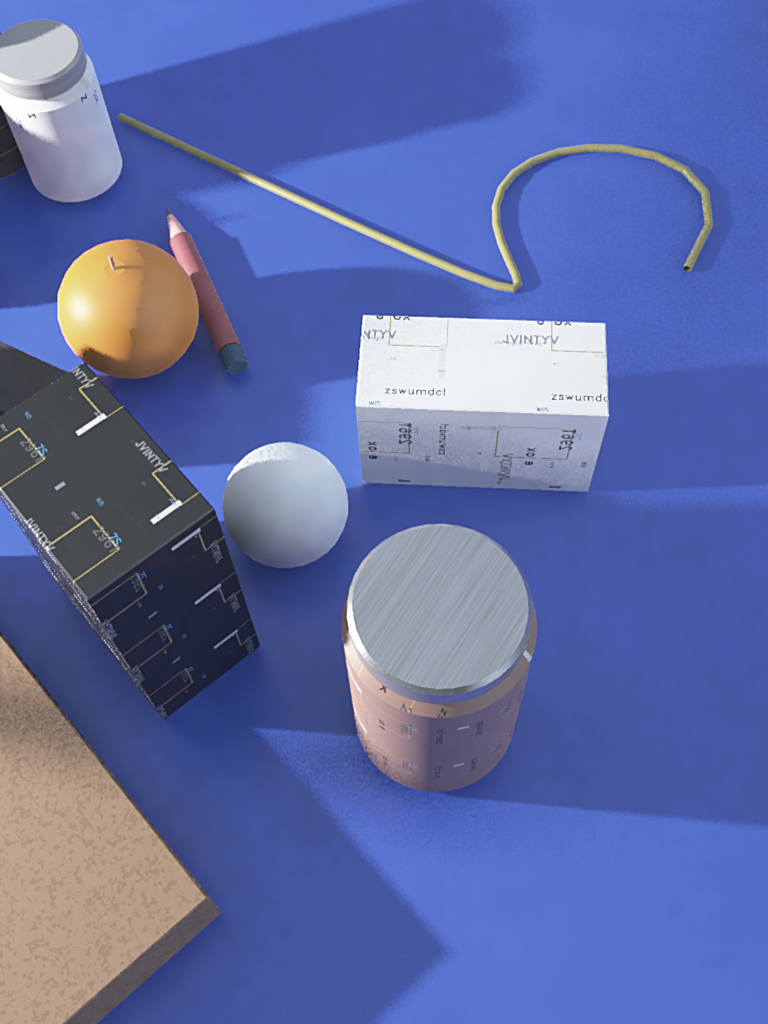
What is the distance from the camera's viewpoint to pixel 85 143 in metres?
0.715

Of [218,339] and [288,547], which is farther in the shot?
[218,339]

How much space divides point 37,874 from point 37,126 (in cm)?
43.7

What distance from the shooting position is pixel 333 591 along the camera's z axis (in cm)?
62.3

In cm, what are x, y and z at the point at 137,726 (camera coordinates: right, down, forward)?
(-12.7, 11.0, 59.0)

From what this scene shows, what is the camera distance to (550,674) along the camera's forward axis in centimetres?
59.8

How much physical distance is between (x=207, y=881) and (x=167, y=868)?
0.143 feet

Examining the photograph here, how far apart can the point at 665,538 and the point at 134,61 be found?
1.671ft

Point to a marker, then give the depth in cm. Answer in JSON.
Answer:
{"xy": [207, 299], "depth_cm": 70.0}

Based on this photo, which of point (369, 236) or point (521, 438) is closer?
point (521, 438)

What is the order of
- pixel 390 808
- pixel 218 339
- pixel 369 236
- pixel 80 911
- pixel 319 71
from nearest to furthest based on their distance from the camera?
pixel 80 911 → pixel 390 808 → pixel 218 339 → pixel 369 236 → pixel 319 71

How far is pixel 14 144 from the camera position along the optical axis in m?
0.750

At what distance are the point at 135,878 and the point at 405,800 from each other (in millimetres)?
136

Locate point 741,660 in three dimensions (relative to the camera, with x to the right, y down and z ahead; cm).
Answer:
(18.7, 7.8, 59.9)

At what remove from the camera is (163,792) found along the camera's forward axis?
574mm

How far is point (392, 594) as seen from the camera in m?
0.463

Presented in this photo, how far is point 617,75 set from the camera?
31.52 inches

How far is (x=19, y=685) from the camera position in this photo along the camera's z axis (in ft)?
1.831
